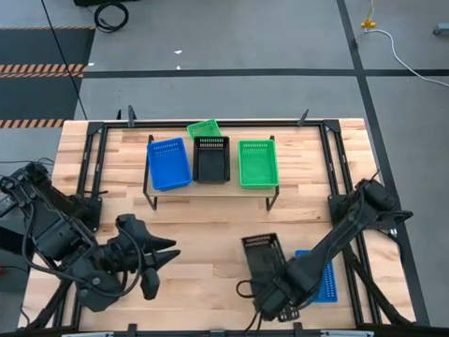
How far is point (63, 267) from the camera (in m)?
0.483
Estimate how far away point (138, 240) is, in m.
0.533
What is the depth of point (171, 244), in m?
0.641
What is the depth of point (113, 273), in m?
0.555
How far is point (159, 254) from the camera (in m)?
0.589
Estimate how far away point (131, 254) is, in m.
0.543
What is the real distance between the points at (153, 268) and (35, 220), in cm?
22.4
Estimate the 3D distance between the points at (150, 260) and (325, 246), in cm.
35.8
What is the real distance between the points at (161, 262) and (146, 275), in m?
0.074
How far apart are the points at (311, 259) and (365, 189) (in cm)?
20.5
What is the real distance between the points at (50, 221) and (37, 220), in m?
0.031
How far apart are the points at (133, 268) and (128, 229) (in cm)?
8.1
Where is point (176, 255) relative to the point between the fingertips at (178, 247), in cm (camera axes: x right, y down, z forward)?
-0.2, 1.0, -2.0
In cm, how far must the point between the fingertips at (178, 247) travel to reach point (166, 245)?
2.4
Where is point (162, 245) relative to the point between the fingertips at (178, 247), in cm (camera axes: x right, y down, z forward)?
-3.3, -0.5, -0.4
